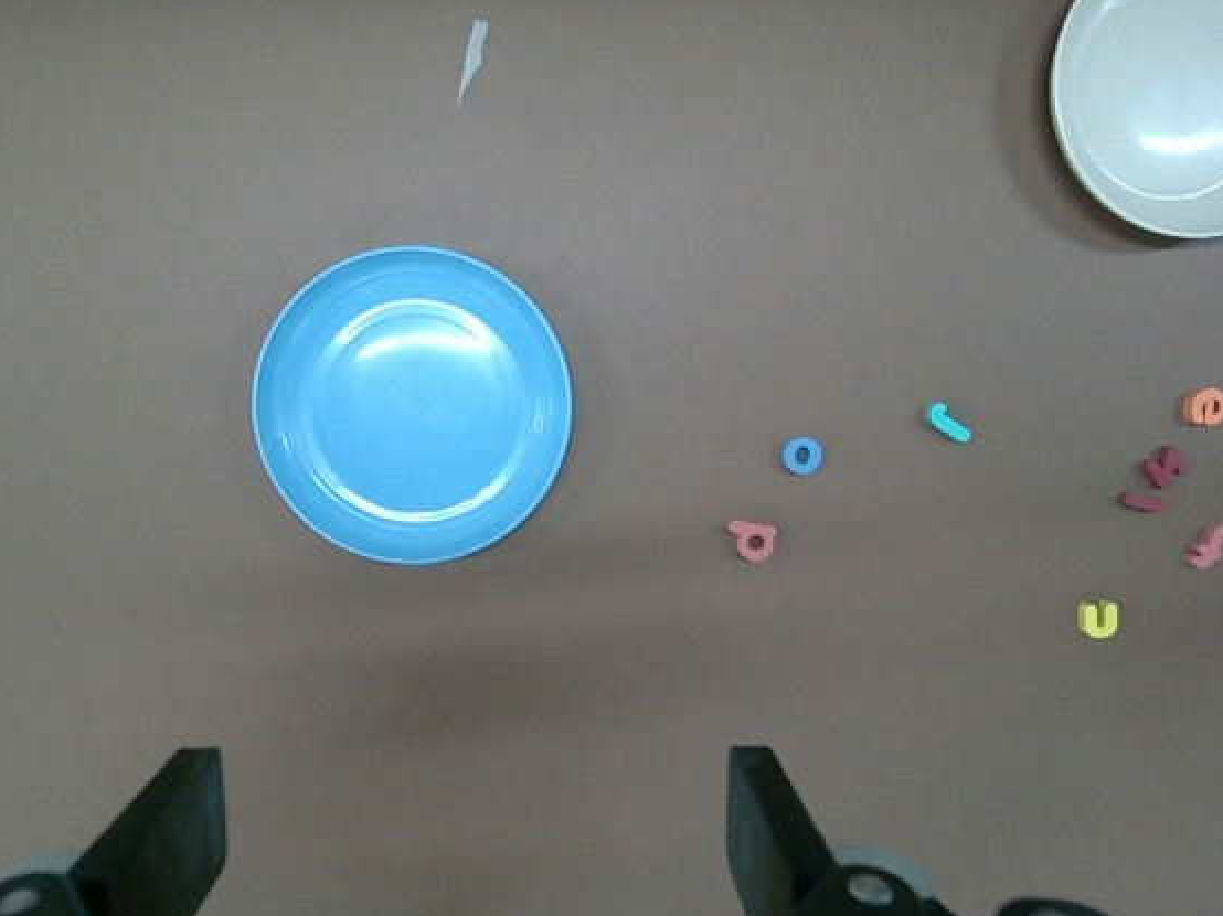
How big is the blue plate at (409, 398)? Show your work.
Real span ≈ 19.7 cm
Edge pixels: (252, 406), (570, 406)
Span in pixels = 570 − 252 = 318 px
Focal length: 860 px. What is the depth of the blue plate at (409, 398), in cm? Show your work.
Depth = focal length × real span / span in pixels = 860 × 19.7 / 318 = 53.3 cm
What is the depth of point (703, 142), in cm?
55.0
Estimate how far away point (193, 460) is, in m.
0.552
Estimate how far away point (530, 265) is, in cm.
55.2
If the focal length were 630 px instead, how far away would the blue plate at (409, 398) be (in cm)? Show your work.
Depth = focal length × real span / span in pixels = 630 × 19.7 / 318 = 39.0 cm
